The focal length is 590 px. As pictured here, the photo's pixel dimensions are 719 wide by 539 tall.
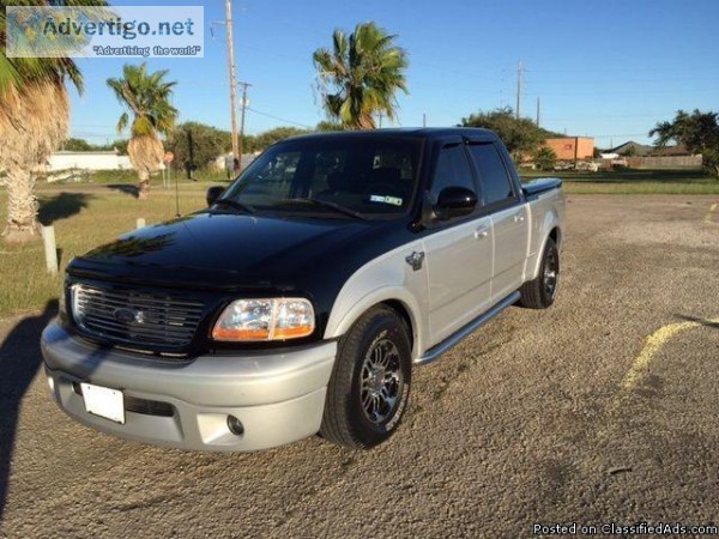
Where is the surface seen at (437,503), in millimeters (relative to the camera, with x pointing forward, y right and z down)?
(2807, 374, 1117)

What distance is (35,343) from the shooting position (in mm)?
5352

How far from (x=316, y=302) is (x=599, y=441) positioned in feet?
6.03

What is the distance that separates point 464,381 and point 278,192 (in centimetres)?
194

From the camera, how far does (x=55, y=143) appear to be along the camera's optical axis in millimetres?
12125

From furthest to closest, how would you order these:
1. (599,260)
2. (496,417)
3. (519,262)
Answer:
(599,260)
(519,262)
(496,417)

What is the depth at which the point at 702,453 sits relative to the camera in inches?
125

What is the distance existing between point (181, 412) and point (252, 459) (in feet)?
2.38

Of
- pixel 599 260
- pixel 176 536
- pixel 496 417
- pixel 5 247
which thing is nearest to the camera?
pixel 176 536

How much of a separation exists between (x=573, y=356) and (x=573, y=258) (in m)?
4.87

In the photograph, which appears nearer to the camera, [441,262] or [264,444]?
[264,444]

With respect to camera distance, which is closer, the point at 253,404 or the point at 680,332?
the point at 253,404

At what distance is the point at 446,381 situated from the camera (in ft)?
14.0

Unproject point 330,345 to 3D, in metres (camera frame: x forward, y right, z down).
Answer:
(2.86, -0.14, 0.37)

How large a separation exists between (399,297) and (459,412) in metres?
0.96

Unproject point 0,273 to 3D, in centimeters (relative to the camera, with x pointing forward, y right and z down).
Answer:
(871, -531, 6)

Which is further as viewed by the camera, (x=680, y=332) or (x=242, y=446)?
(x=680, y=332)

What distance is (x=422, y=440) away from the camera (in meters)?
3.42

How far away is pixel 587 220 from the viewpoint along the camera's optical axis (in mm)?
14359

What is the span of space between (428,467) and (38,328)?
4.44 m

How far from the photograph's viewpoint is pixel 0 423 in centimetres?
373

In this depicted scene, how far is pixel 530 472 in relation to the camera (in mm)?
3043

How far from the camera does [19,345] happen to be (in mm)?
5297
